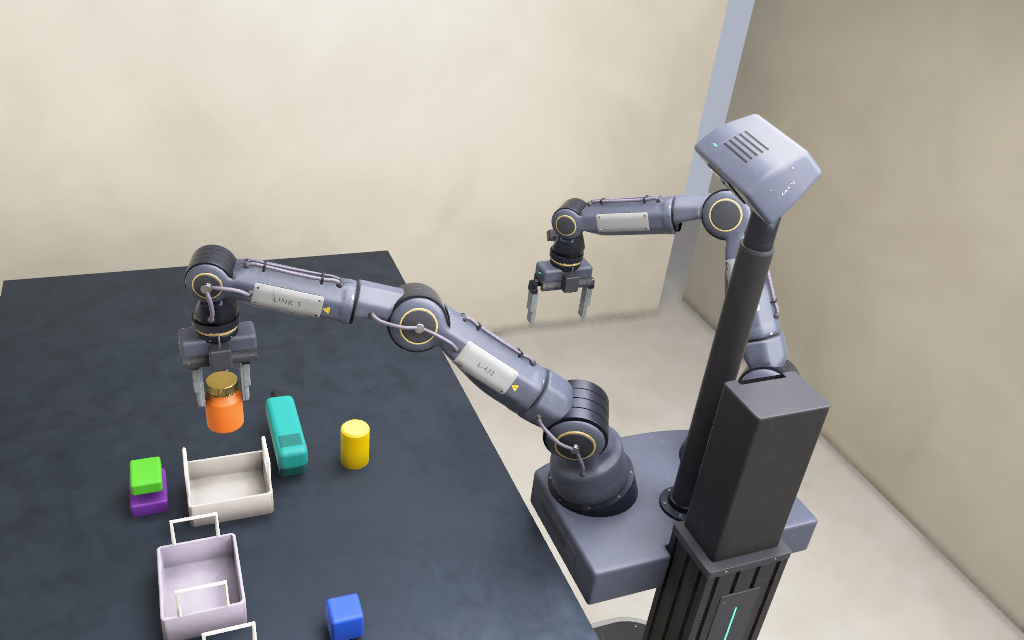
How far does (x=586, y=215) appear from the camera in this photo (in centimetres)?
166.5

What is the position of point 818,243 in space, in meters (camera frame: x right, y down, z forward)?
(1.151, -0.287, 3.220)

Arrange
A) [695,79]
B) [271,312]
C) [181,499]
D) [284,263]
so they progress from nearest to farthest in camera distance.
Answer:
[181,499]
[271,312]
[284,263]
[695,79]

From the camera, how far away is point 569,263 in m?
1.729

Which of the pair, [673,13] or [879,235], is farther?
[673,13]

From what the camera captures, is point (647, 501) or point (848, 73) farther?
point (848, 73)

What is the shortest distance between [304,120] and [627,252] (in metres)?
1.511

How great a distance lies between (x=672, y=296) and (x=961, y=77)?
177.5 cm

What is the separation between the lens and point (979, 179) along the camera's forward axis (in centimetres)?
255.8

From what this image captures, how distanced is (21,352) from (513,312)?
6.967 feet

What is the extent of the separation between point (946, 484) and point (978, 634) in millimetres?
465

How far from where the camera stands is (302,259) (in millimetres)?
2320

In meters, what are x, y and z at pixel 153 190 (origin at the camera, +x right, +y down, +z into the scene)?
(-1.191, -0.430, 2.850)

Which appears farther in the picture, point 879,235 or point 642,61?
point 642,61

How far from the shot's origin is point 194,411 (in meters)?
1.739

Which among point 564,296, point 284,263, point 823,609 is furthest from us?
point 564,296

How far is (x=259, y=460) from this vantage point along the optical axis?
5.237 feet

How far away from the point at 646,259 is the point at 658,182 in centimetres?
36.8

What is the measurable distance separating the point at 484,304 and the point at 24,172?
1.728 metres

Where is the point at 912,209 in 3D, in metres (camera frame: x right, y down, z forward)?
(1.307, -0.361, 2.799)

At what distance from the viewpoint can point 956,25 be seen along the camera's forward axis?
8.446 ft

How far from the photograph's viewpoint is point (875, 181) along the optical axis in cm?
293.1

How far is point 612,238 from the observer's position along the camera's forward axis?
3.664 m
